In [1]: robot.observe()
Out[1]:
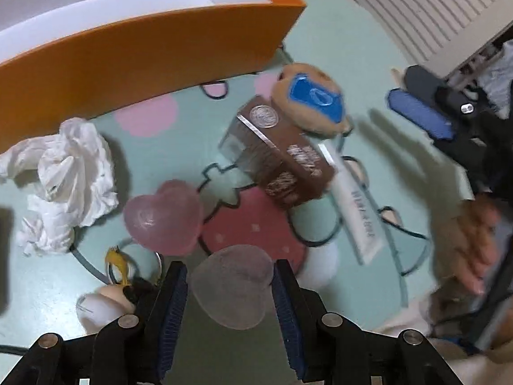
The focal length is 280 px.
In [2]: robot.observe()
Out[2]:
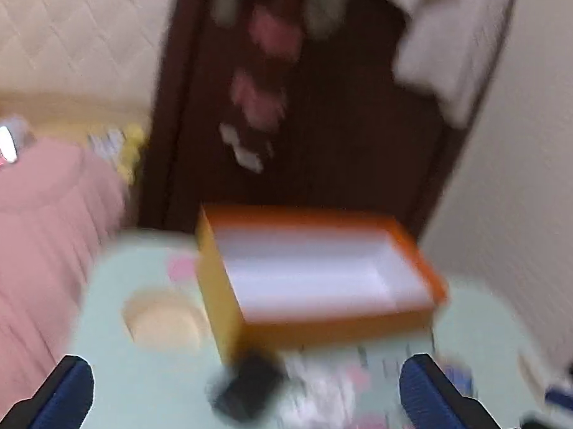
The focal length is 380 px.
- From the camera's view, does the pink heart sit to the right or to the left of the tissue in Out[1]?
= right
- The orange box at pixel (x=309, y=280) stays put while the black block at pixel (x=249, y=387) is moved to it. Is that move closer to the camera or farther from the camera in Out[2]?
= farther
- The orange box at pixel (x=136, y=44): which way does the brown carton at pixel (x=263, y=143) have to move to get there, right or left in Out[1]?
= left
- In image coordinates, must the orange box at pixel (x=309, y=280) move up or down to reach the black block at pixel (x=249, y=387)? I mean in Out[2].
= down
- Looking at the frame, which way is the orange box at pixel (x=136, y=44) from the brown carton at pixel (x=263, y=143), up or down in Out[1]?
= up
